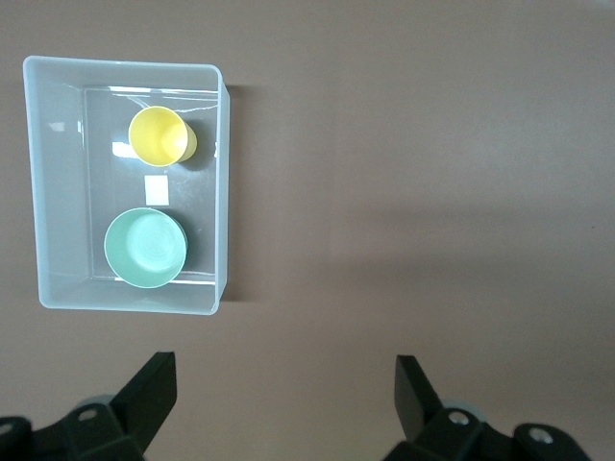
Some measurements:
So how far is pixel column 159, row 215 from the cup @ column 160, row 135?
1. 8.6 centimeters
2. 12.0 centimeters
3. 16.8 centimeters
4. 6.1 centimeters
2.
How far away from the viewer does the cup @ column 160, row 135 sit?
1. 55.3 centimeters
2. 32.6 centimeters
1.
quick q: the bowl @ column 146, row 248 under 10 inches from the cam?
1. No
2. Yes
1.
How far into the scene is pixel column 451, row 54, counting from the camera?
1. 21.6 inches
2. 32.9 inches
1.
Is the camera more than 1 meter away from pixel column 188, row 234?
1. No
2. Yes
1.
